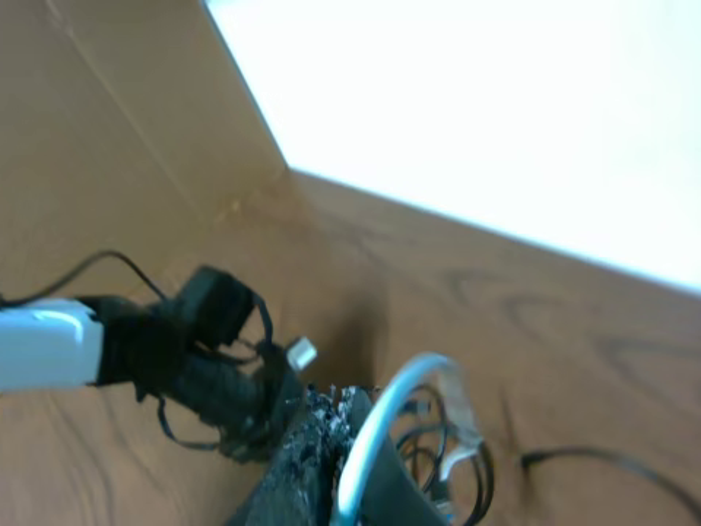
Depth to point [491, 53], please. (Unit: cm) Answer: 48.8 cm.
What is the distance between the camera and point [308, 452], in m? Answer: 0.073 m.
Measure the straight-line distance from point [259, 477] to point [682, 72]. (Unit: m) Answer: 0.545 m.
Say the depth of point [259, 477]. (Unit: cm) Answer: 51.9 cm.
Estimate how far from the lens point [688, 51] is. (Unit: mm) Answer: 367 mm.
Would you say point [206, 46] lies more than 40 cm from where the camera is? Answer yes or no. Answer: Yes.
